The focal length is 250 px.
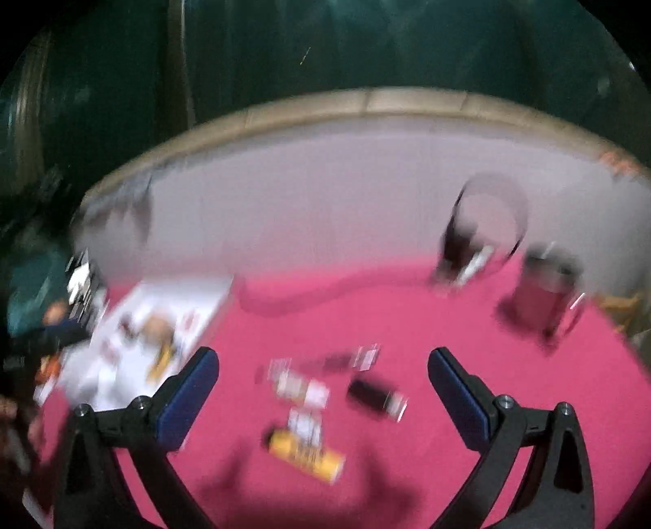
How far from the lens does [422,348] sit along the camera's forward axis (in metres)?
0.27

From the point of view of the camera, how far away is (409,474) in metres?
0.15

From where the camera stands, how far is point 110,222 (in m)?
0.43

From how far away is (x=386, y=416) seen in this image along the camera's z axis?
8.15 inches

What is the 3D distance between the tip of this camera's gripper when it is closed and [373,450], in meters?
0.14

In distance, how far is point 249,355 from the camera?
12.11 inches

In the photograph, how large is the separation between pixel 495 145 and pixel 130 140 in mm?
828

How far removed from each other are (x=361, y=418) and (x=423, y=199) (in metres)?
0.35

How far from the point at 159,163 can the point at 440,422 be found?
1.993ft

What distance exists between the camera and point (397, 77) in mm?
424

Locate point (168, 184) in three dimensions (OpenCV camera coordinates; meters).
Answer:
(-0.297, -0.172, 0.392)

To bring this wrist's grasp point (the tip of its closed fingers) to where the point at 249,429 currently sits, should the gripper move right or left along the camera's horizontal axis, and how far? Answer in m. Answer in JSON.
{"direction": "left", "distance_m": 0.077}

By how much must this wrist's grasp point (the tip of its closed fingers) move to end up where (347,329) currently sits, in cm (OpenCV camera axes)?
(3.0, 3.6, 19.5)

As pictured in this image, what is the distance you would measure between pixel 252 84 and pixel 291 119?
21.1 centimetres

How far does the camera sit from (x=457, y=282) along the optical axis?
0.34m

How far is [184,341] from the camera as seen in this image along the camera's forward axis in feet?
1.11

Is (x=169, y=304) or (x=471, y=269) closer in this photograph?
(x=471, y=269)

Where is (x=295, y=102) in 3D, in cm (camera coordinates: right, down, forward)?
(-4.9, -29.5, 35.4)

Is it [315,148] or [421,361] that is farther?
[315,148]

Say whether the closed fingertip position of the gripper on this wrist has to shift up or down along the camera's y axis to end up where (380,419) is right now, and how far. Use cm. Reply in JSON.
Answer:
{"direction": "down", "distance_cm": 10.2}

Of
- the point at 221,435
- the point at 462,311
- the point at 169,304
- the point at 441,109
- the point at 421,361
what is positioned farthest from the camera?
the point at 169,304

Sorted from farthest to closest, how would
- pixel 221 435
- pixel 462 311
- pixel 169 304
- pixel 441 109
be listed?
pixel 169 304 → pixel 441 109 → pixel 462 311 → pixel 221 435

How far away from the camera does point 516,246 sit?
1.339 ft

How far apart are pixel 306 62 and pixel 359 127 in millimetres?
281

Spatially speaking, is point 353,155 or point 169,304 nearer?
point 353,155

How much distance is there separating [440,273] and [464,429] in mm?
323

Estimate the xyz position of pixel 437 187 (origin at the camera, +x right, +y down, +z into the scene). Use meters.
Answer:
(0.195, -0.149, 0.379)
